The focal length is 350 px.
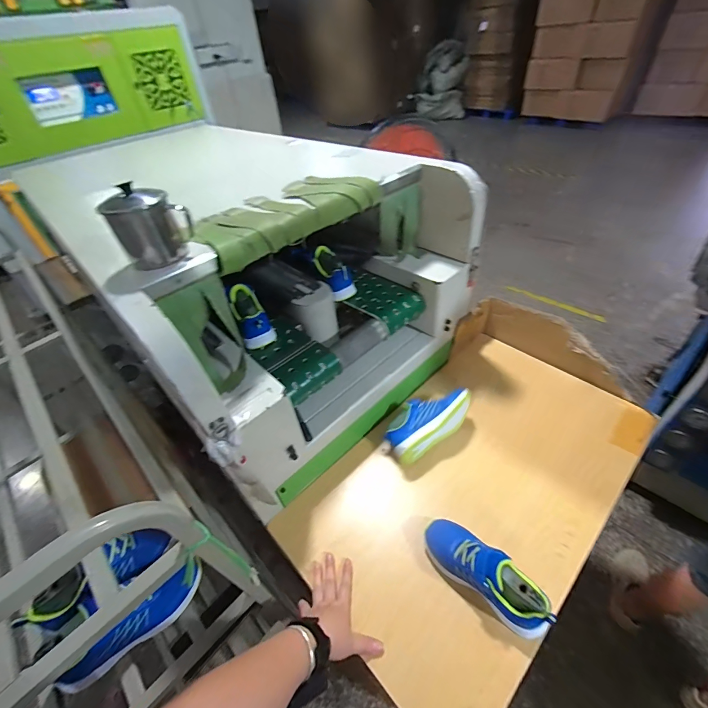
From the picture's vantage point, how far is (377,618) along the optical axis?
593 mm

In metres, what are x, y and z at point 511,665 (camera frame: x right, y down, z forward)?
(0.240, 0.477, 0.529)

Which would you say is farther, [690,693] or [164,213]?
[690,693]

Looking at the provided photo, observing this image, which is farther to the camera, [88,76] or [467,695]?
[88,76]

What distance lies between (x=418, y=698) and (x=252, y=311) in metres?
0.70

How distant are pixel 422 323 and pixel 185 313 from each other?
0.54m

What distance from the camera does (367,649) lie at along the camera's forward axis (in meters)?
0.55

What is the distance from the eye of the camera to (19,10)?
51.95 inches

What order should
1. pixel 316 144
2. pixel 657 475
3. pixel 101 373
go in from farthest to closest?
pixel 316 144 > pixel 657 475 > pixel 101 373

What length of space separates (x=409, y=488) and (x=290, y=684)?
1.299 feet

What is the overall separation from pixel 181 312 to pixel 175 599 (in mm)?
448

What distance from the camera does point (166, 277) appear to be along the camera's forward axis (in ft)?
1.69

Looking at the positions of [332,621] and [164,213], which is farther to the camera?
[332,621]

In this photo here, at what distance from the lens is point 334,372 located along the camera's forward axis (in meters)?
0.72

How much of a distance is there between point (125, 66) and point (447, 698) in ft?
6.98

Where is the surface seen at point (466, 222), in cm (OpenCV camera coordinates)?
(25.1, -29.3, 77.2)

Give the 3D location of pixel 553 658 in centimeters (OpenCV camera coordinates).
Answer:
(59.5, 90.7, 103.0)

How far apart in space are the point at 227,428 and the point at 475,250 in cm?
65.9

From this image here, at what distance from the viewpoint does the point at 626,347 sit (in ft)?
6.71

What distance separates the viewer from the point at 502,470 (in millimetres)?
757

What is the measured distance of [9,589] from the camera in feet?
0.85

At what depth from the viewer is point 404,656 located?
0.55 metres

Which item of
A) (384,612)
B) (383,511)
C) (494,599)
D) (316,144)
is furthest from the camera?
(316,144)
